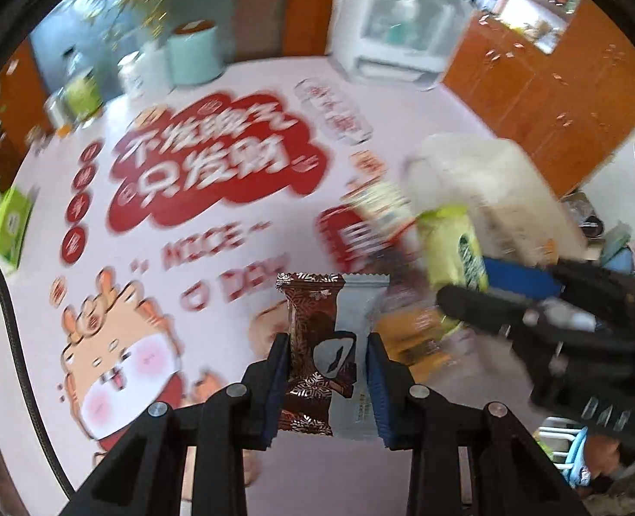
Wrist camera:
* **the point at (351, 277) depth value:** 11.4 cm
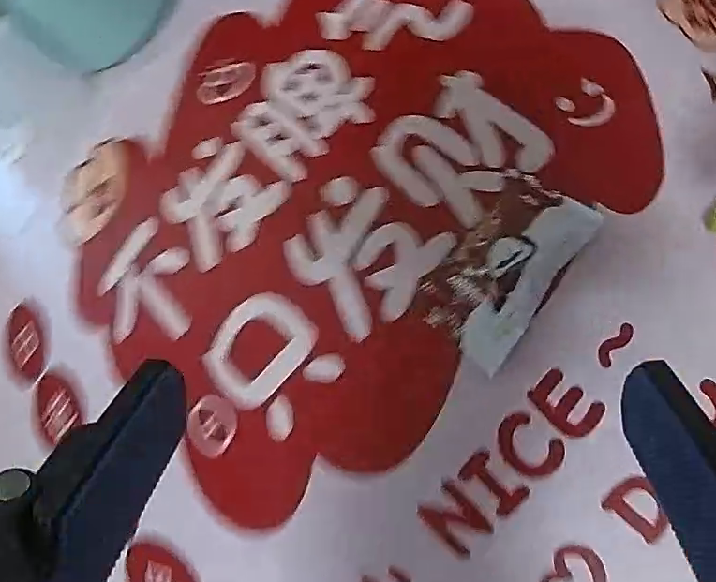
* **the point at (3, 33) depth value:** 32.0 cm
